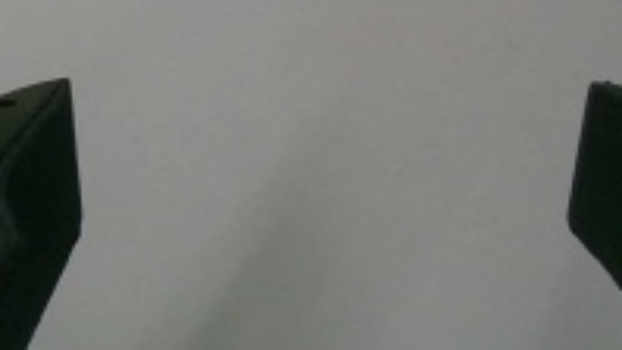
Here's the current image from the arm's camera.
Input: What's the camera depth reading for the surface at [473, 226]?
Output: 7.1 in
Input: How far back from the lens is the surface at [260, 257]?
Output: 6.6 in
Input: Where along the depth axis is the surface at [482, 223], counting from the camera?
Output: 7.1 in
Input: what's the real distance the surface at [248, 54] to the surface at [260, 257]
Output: 2.5 in
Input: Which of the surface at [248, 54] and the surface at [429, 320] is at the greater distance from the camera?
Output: the surface at [248, 54]
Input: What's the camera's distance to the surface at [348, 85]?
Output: 7.8 in
